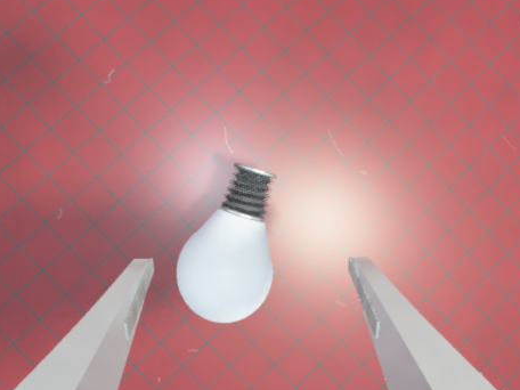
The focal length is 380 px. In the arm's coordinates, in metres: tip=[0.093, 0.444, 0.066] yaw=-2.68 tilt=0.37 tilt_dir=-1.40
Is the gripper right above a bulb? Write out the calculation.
Bulb: pixel (229, 253)
Going straight down, the gripper lands at: (244, 248)
Gap right in the picture ≈ -0.007 m
Gap up in the picture ≈ -0.001 m
Picture right, in the arm's axes = (cos(yaw), sin(yaw)) = (cos(-2.68), sin(-2.68)) = (-0.895, -0.445)
Picture up, in the arm's axes = (-sin(yaw), cos(yaw)) = (0.445, -0.895)
Move = gap right × picture right + gap up × picture up = -0.007 × (-0.895, -0.445) + (-0.001) × (0.445, -0.895) = (0.006, 0.004) m
Goal = tip + move = (0.093, 0.444) + (0.006, 0.004) = (0.099, 0.448) m
Length of the move = √(0.006² + 0.004²) = 0.007 m
Lined up (within 0.02 m)? 0.007 < 0.02, so yes
